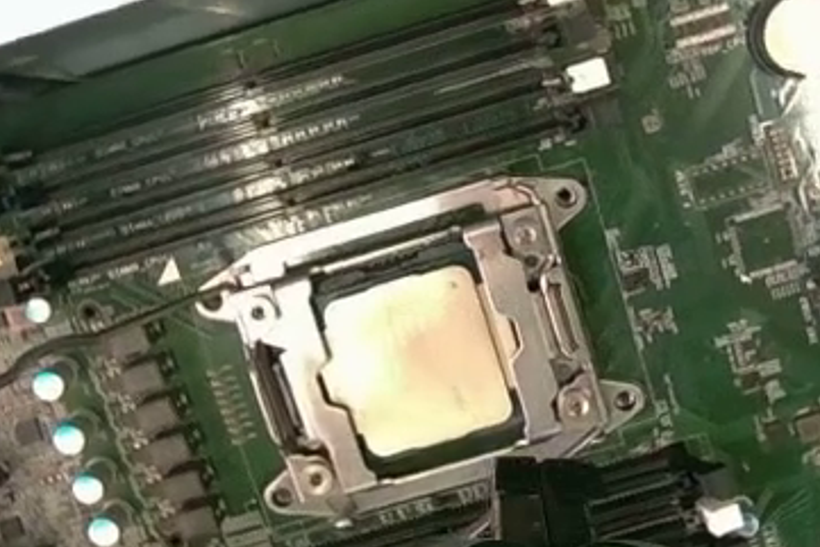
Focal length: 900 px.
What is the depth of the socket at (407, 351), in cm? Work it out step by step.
Real size ≈ 8.3 cm
Edges: (262, 396), (573, 302)
Apparent size = √((573 - 262)² + (396 - 302)²) = 325 px
Depth = focal length · real size / apparent size = 900 · 8.3 / 325 = 23.0 cm
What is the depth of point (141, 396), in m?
0.24
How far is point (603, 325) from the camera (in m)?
0.23
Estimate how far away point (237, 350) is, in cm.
23.6
